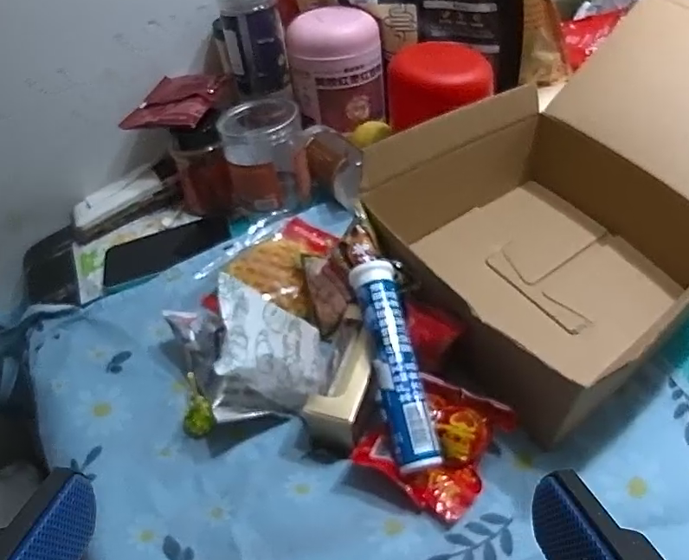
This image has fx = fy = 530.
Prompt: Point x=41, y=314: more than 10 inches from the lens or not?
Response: yes

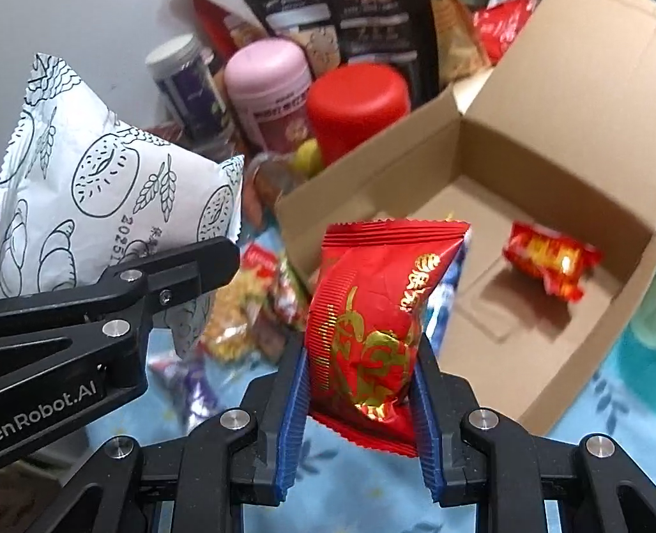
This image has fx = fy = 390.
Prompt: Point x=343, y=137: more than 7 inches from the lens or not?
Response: yes

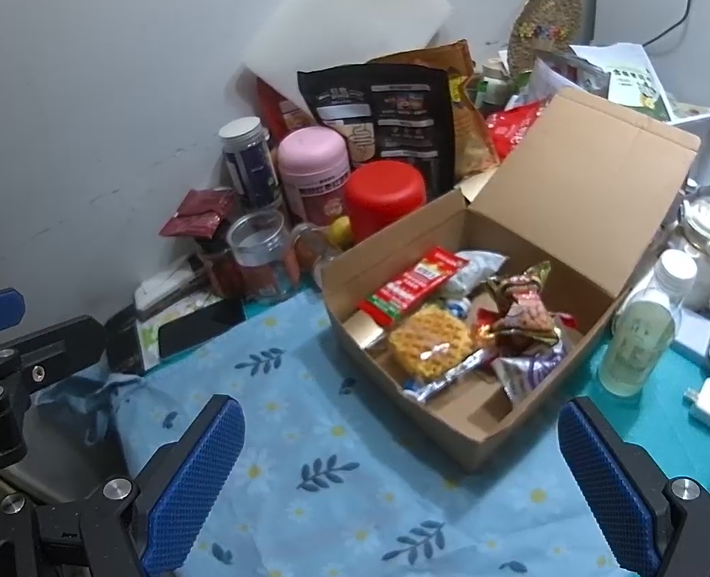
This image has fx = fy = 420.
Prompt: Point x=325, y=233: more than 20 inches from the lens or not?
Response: yes

